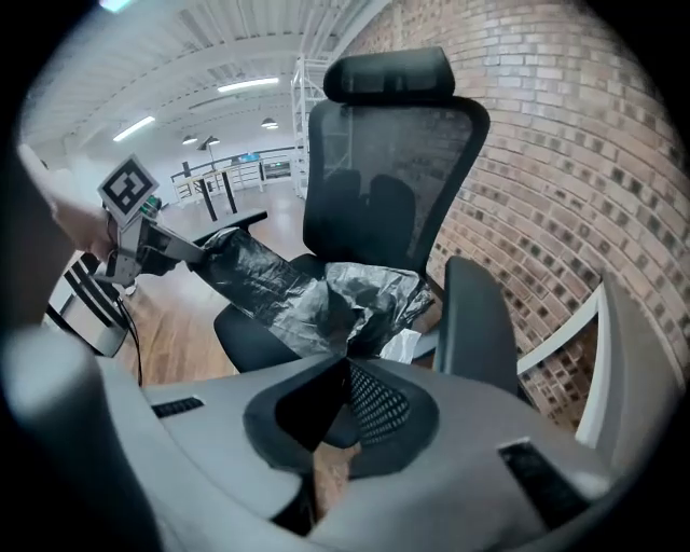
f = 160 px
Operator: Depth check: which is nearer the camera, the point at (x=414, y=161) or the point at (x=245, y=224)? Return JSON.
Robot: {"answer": "point at (x=414, y=161)"}
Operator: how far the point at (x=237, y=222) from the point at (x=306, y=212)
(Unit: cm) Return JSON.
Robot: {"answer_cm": 23.4}
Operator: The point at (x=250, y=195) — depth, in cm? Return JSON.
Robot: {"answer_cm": 341.1}
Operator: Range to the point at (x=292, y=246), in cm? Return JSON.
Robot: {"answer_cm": 186.9}
